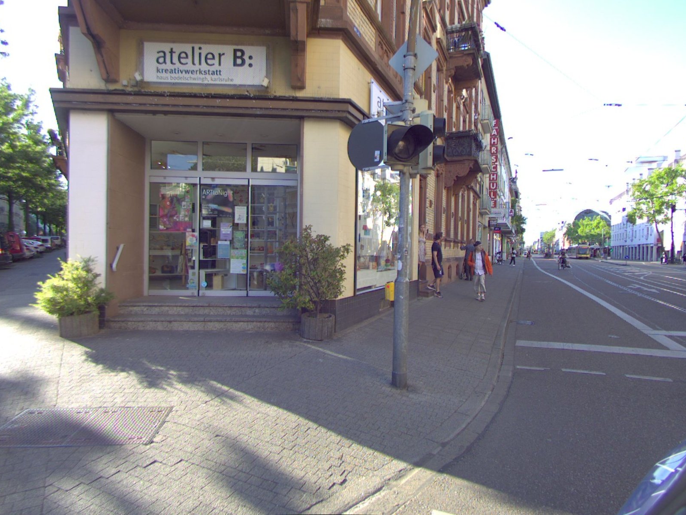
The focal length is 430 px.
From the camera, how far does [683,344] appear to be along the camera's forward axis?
7221mm

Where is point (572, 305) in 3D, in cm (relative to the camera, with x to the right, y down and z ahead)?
(642, 129, 1220)

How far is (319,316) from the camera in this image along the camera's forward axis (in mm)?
6430

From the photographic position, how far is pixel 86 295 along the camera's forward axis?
601cm

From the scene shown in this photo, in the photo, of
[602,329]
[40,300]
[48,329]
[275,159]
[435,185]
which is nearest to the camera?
[40,300]

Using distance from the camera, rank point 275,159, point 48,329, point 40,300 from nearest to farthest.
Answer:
1. point 40,300
2. point 48,329
3. point 275,159

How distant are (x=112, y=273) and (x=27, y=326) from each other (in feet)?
5.55

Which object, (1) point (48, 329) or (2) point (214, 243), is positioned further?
(2) point (214, 243)

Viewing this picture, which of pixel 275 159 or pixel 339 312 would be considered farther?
pixel 275 159

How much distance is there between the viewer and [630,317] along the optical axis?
10.0 meters

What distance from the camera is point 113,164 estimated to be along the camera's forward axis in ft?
20.9

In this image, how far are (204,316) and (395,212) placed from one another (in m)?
6.17

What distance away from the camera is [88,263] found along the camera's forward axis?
6.25 metres

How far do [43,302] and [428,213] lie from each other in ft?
35.1

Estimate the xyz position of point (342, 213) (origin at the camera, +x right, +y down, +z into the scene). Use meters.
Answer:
(-0.01, -0.68, 6.77)

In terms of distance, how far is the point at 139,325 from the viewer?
6346 millimetres

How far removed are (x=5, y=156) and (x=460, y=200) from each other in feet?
104

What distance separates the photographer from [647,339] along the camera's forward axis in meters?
7.59

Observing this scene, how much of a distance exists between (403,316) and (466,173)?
9.21 m

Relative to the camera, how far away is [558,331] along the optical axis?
27.6 feet

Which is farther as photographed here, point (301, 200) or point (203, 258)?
point (203, 258)

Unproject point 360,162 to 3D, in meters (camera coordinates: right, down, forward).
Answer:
(0.22, -1.11, 5.18)

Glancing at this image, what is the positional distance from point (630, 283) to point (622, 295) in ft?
21.5
